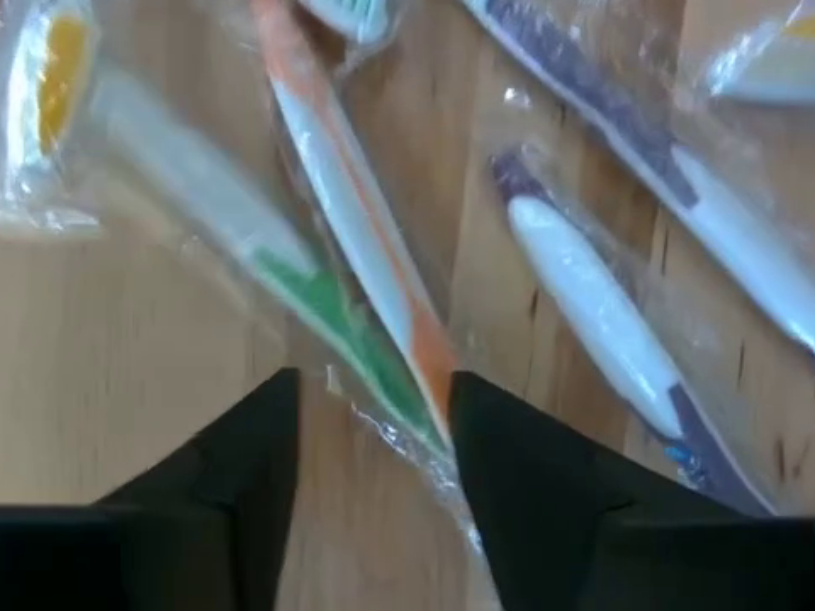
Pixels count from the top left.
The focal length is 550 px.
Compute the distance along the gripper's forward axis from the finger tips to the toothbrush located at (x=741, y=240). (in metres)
0.022 m
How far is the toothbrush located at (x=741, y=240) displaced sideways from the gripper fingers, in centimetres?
8.1 cm right
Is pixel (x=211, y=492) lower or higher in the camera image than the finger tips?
lower
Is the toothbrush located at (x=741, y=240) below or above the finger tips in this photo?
above
